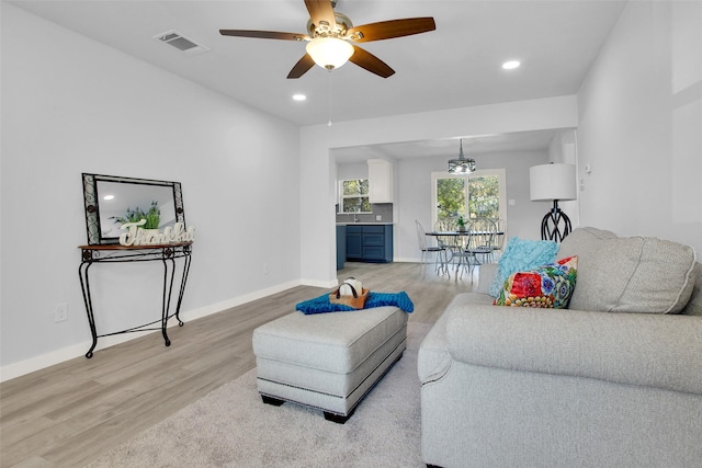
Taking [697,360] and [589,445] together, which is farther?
[589,445]

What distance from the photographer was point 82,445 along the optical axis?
160cm

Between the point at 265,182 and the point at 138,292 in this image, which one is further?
the point at 265,182

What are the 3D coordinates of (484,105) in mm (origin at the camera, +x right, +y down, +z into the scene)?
(1642, -1581, 4402)

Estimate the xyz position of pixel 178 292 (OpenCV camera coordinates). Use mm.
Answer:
(-1680, 565, 3475)

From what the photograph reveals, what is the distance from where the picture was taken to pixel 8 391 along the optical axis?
2.13 metres

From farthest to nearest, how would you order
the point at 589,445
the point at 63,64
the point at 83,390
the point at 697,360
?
the point at 63,64 → the point at 83,390 → the point at 589,445 → the point at 697,360

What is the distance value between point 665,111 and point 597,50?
1.50m

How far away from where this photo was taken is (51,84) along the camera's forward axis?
254 cm

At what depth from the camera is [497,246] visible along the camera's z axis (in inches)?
283

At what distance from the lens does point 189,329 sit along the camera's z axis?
3.29 meters

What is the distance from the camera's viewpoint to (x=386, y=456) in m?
1.47

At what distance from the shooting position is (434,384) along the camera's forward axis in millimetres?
1307

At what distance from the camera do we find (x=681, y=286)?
1.11m

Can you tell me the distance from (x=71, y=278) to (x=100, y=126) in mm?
1204

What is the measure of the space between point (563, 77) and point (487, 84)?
71 cm

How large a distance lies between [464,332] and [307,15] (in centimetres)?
236

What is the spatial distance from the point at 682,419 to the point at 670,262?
0.45 m

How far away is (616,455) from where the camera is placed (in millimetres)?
1082

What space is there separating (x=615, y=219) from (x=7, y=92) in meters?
4.38

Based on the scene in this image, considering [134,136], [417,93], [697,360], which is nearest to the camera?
[697,360]

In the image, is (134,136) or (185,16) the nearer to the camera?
(185,16)

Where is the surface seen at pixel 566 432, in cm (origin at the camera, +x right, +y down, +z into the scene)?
(68, 63, 113)
